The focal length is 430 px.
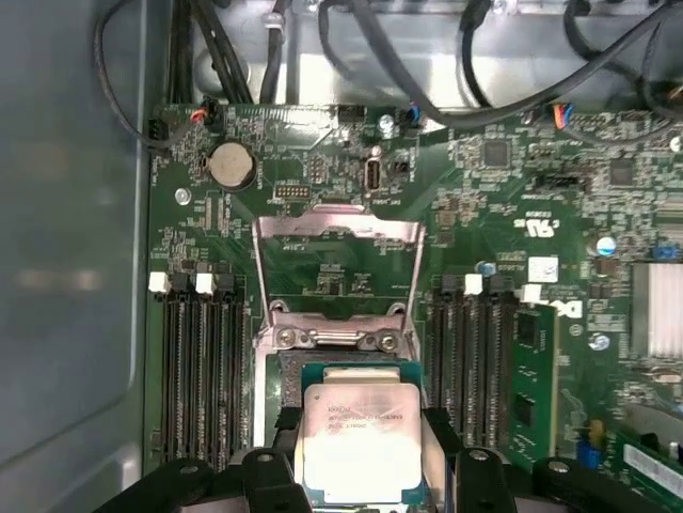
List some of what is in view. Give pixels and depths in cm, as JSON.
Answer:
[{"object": "cpu", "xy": [361, 445], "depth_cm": 15.3}]

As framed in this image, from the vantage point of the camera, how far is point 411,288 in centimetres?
19.0

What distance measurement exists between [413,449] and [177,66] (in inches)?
8.21

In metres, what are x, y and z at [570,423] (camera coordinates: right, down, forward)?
(0.107, 0.075, 0.193)

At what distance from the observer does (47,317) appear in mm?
137

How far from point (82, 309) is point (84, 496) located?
7.3 centimetres

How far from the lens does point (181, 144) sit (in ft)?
0.654

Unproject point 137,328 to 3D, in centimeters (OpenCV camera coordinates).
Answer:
(-9.2, 3.1, 19.2)

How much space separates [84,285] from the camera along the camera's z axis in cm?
15.7

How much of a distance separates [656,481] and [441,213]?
128 millimetres

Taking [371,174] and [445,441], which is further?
[371,174]

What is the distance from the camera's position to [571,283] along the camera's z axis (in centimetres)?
19.4

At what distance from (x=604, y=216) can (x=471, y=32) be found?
0.107m

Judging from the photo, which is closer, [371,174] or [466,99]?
[371,174]

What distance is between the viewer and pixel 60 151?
0.142 m

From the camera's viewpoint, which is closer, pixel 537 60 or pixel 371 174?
pixel 371 174

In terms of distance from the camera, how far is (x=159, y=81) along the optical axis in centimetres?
20.8

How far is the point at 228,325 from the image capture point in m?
0.195
